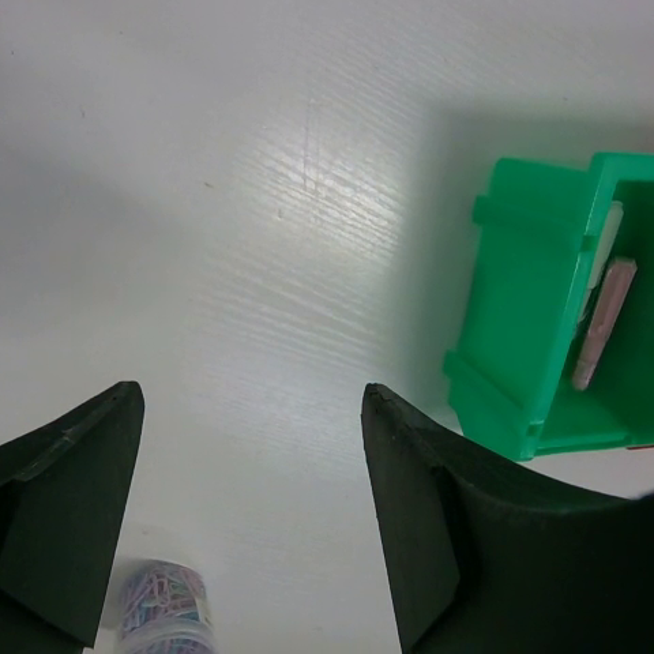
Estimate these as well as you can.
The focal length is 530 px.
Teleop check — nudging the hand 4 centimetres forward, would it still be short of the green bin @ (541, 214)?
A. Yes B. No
A. Yes

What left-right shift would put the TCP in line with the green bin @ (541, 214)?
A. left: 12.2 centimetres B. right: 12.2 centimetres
B. right: 12.2 centimetres

